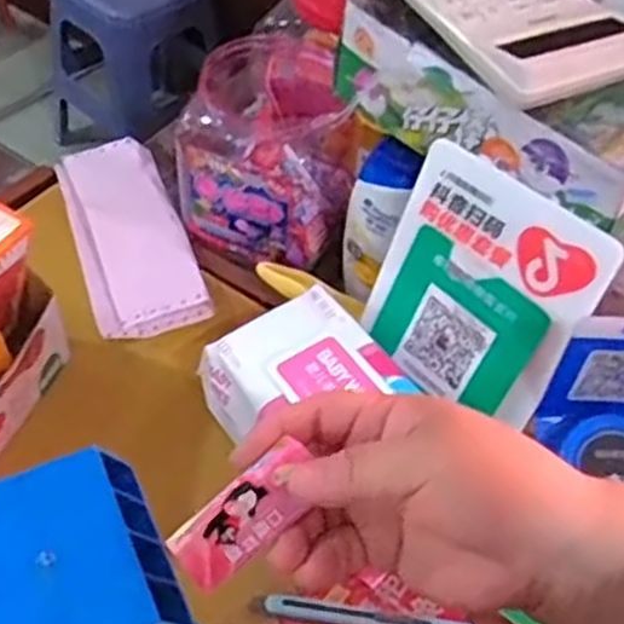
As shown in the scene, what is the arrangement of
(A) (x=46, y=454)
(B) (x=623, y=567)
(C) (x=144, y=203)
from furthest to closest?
1. (C) (x=144, y=203)
2. (A) (x=46, y=454)
3. (B) (x=623, y=567)

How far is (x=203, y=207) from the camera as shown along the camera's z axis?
2.369 ft

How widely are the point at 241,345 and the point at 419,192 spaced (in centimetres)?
16.3

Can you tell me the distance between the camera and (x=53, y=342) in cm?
64.6

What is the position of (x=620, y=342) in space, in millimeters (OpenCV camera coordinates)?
(189, 19, 512)

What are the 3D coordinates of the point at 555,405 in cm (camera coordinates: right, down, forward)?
(16.4, 6.3, 56.2)

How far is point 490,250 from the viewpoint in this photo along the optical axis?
559mm

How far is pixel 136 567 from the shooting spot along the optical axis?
13.34 inches

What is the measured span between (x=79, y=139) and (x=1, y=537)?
191.1 centimetres

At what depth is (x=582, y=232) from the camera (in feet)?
1.705

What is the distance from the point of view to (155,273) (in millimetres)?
690

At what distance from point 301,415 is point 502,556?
0.328 ft

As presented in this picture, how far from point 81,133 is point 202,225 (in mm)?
1512

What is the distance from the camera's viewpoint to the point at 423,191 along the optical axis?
582 millimetres

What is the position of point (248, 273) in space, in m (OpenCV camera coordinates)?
(-0.055, -0.033, 0.729)

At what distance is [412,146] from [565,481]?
0.321 meters

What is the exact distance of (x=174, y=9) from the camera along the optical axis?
1931mm

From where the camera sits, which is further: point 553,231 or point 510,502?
point 553,231

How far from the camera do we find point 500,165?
0.542 metres

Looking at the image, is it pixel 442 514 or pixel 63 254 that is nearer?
pixel 442 514

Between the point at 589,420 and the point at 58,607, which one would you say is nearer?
the point at 58,607

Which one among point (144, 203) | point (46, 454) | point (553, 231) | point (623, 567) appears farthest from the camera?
point (144, 203)

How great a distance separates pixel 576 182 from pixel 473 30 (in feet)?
0.367
